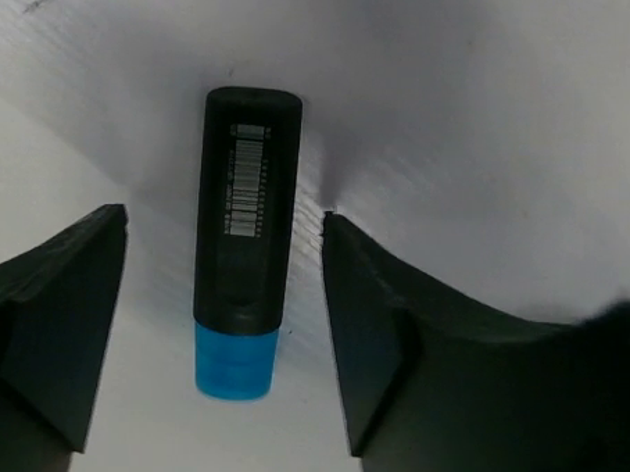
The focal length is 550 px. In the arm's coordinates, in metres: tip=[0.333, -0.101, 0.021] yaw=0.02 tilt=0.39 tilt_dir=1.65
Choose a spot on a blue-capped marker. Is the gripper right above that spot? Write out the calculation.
Blue-capped marker: at (251, 124)
Where the gripper would land: (219, 221)
Gap right in the image: about 0.009 m
Gap up in the image: about 0.031 m
Image right, in the arm's axes = (cos(yaw), sin(yaw)) = (cos(0.02), sin(0.02)) = (1.000, 0.020)
Image up, in the arm's axes = (-sin(yaw), cos(yaw)) = (-0.020, 1.000)
Move = gap right * image right + gap up * image up = 0.009 * (1.000, 0.020) + 0.031 * (-0.020, 1.000) = (0.008, 0.031) m
New position = tip + move = (0.333, -0.101) + (0.008, 0.031) = (0.341, -0.070) m
Length of the move = sqrt(0.008^2 + 0.031^2) = 0.032 m
Lined up (within 0.02 m)? 0.032 >= 0.02, so no
